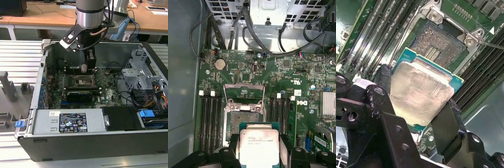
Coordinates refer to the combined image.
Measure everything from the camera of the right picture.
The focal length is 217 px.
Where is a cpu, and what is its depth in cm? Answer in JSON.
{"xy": [422, 94], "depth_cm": 14.4}
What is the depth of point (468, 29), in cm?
22.0
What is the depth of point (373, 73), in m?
0.248
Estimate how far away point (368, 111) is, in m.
0.101
